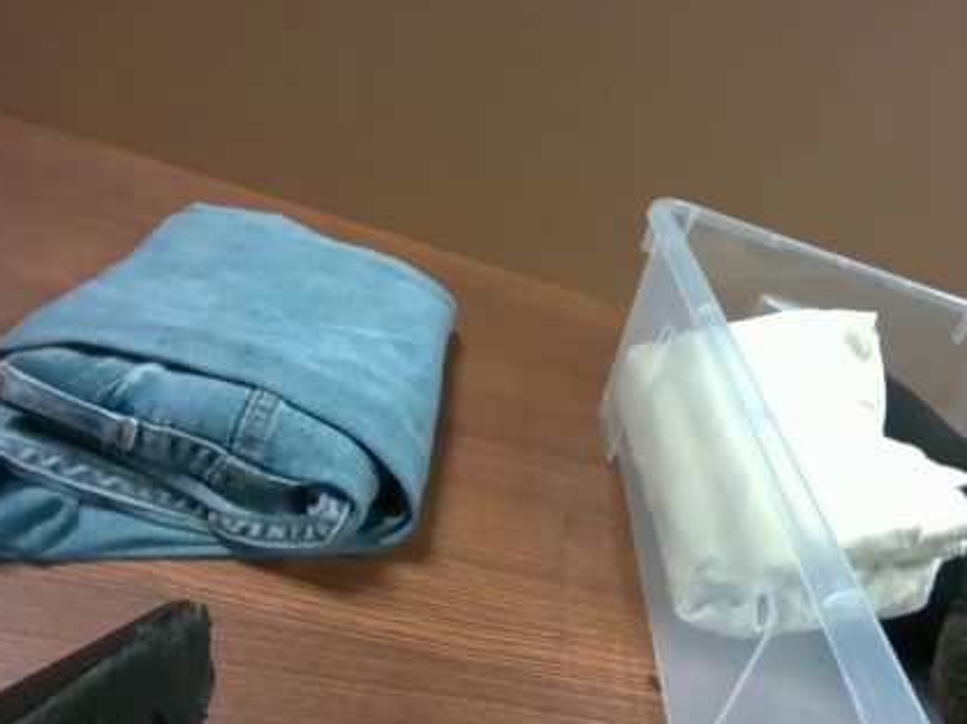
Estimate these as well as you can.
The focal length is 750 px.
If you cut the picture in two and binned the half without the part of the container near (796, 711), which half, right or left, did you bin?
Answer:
left
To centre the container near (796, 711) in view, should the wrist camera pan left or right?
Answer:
right
